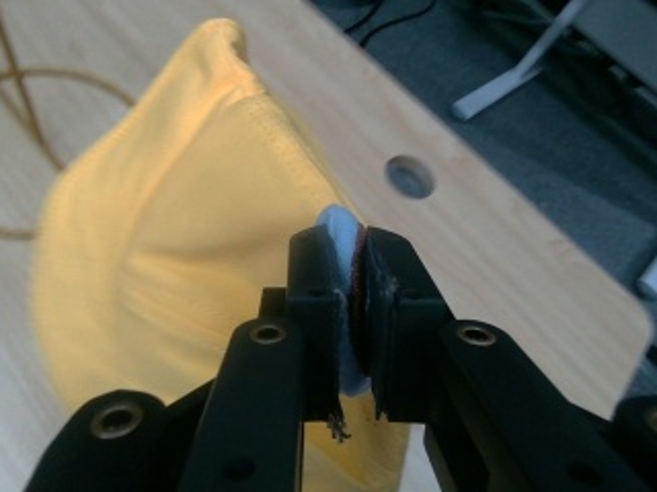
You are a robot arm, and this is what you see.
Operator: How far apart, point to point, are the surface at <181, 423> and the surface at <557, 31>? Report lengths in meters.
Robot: 1.731 m
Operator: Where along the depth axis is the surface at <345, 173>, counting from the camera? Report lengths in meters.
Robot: 0.401 m
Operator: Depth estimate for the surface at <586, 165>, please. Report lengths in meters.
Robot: 1.521 m
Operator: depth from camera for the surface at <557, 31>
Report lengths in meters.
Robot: 1.455 m
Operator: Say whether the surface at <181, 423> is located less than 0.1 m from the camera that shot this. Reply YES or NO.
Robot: YES
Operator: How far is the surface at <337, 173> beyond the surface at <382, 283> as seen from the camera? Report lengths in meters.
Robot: 0.311 m
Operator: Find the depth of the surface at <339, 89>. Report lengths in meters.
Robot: 0.449 m
